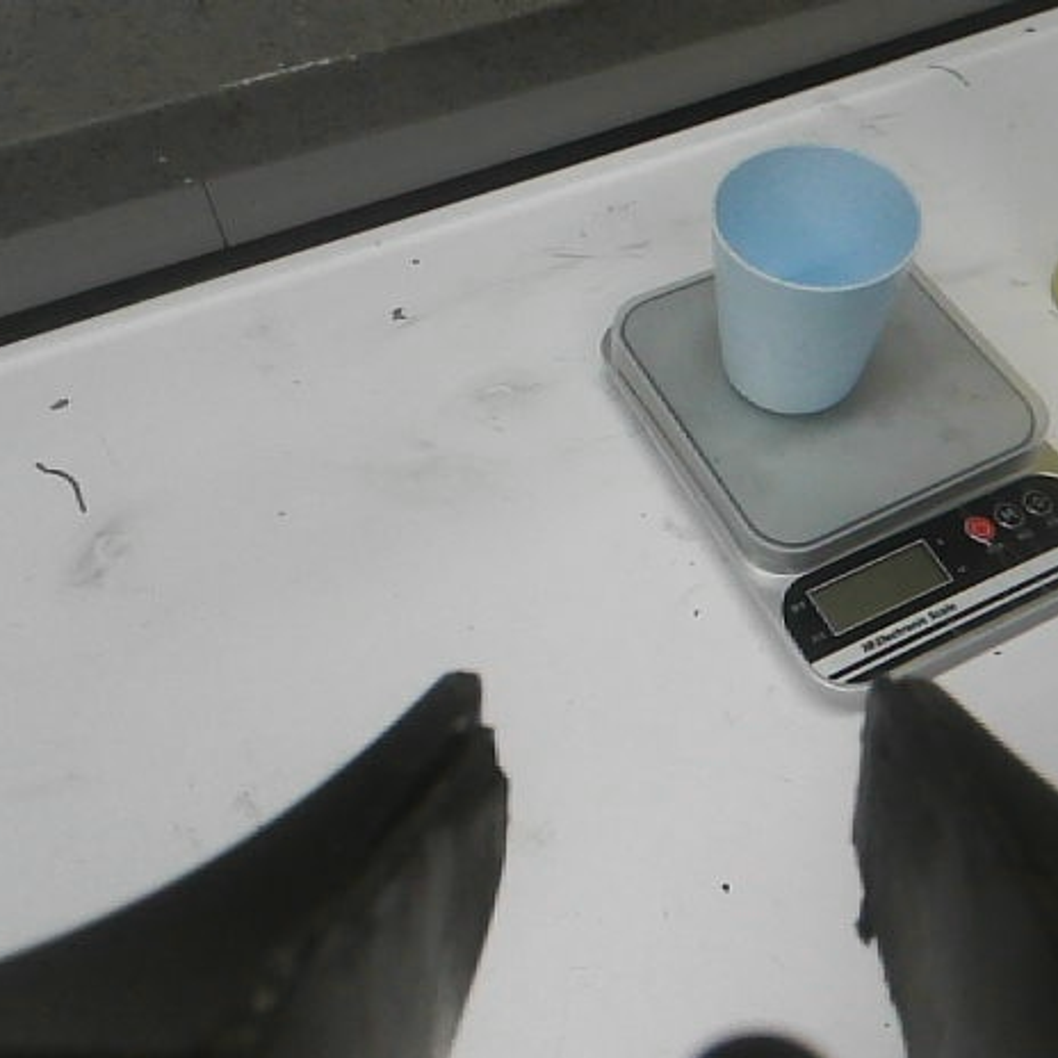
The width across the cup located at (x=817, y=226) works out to 66 millimetres.
